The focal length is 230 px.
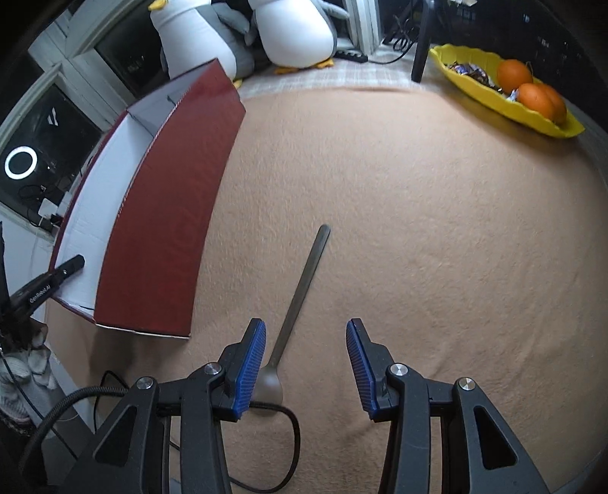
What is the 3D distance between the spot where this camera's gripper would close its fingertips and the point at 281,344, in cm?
5.3

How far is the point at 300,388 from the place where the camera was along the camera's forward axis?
15.9 cm

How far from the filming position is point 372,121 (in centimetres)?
22.5

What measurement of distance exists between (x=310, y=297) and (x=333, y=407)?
8.8 cm

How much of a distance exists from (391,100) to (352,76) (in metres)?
0.09

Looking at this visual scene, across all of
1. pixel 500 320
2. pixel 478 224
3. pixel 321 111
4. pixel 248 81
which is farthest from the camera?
pixel 248 81

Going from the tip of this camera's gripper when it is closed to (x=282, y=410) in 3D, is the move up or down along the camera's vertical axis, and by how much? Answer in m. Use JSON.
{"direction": "down", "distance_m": 0.077}

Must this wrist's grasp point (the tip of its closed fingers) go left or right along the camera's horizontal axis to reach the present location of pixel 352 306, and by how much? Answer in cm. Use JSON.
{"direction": "right", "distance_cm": 3.4}

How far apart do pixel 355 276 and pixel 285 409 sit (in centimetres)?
11.7

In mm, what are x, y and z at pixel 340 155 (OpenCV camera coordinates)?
(35, -109, 217)

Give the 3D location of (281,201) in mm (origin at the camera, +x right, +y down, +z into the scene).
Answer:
(-23, -58, 214)

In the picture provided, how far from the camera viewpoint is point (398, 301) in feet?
0.54

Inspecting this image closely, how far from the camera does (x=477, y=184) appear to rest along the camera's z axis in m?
0.17

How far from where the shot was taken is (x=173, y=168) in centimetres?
16.7

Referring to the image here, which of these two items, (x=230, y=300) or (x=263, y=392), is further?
(x=230, y=300)

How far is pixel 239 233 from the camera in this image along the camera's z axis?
0.21m

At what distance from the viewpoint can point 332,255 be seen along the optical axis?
18.7 centimetres

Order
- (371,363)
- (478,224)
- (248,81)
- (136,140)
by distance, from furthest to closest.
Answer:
(248,81) → (136,140) → (478,224) → (371,363)

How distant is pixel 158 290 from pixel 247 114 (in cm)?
26.9

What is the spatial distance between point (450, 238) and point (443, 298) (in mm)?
51

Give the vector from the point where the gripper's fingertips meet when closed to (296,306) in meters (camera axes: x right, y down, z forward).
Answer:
(-0.007, -0.004, 0.051)

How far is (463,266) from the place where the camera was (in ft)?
0.52

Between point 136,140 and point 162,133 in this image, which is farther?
point 136,140

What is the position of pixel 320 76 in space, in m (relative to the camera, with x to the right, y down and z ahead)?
(0.025, -0.296, 0.284)

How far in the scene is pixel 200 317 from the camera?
7.70 inches

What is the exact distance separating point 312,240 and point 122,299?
154 millimetres

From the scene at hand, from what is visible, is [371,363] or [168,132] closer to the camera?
[371,363]
